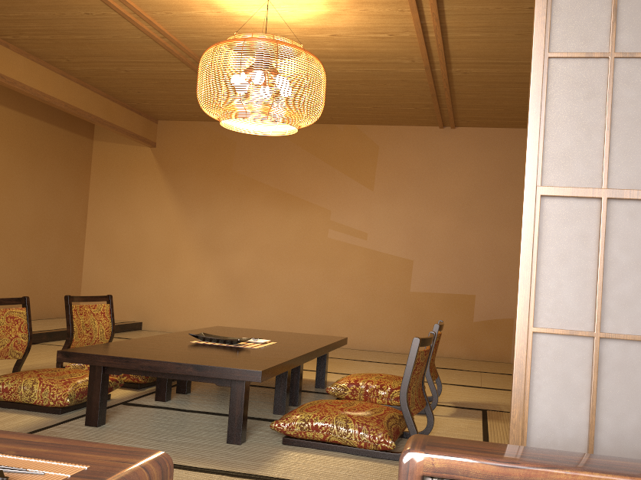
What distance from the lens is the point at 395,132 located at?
24.7 ft

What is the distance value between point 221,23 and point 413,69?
1.60 m

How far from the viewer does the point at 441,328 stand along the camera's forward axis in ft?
13.7

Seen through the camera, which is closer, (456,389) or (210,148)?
(456,389)

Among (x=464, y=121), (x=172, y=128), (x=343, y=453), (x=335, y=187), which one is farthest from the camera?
(x=172, y=128)

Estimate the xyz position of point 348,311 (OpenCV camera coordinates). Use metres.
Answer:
(0.32, 0.79, 7.51)

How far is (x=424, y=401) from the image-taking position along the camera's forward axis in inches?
128

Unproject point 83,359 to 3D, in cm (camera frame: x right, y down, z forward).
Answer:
(-108, 55, 314)

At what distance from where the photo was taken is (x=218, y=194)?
7.95 m

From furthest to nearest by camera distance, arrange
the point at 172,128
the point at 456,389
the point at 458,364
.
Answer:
the point at 172,128
the point at 458,364
the point at 456,389

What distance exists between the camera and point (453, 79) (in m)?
5.68

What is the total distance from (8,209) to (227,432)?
16.0 ft

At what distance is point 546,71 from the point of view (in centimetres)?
145

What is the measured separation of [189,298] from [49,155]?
7.23 ft

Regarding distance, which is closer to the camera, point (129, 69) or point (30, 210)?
point (129, 69)

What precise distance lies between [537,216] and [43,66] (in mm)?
5665

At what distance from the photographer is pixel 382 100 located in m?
6.53

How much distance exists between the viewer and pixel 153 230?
8.11 meters

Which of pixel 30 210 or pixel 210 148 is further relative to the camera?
pixel 210 148

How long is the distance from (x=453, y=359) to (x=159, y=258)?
141 inches

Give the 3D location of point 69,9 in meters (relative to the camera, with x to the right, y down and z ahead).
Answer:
(-1.73, -1.59, 4.77)

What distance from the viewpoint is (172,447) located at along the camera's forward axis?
2.94 meters

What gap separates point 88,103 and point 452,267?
409cm
